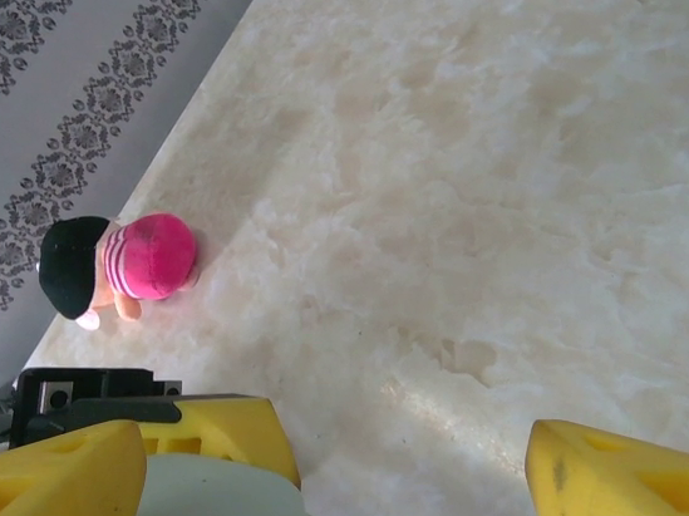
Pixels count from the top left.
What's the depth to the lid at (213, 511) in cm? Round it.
approx. 10 cm
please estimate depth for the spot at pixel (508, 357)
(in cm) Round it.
approx. 32 cm
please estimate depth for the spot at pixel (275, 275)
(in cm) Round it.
approx. 46 cm
